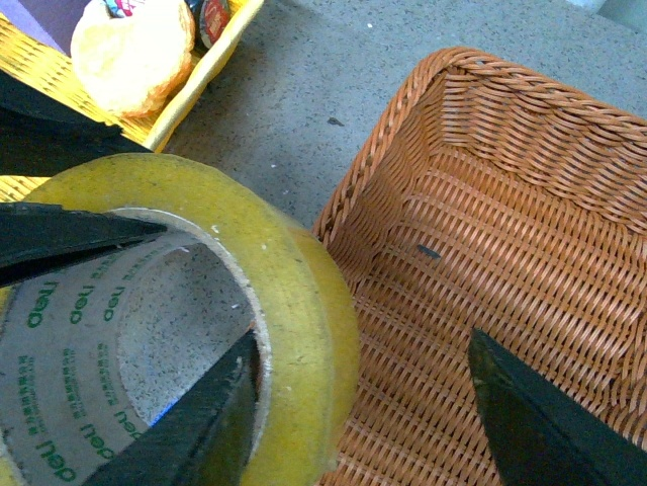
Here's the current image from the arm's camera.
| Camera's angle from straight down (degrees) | 17 |
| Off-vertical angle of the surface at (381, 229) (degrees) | 31 |
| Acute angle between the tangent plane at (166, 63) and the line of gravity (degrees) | 56 |
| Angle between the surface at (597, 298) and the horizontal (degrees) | 5 |
